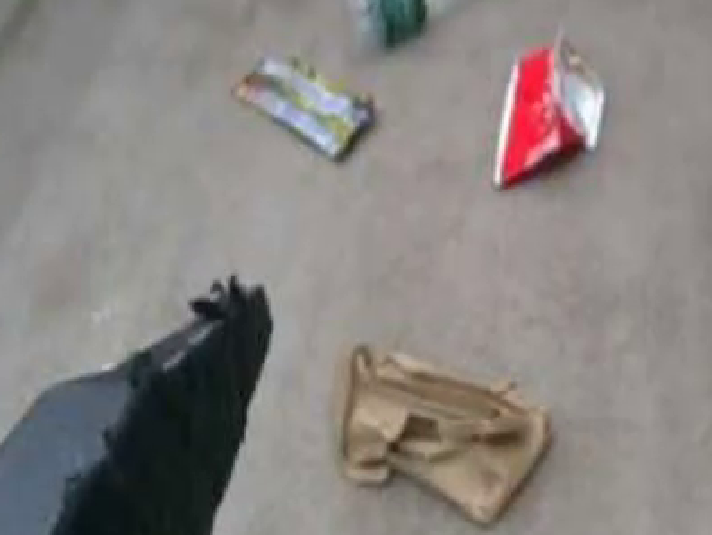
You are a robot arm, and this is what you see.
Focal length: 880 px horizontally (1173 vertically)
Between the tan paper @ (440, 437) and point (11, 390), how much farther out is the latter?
~22.3 cm
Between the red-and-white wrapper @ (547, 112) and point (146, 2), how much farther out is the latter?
~44.9 cm
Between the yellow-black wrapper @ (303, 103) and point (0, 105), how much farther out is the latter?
~20.3 cm
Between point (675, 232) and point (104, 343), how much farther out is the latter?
~13.3 cm
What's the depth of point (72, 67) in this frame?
~122.6 cm
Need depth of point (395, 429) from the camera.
~64.2 cm
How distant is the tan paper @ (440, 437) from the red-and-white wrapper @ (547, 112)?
~32.1 cm
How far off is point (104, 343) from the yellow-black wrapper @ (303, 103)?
~29.3 cm
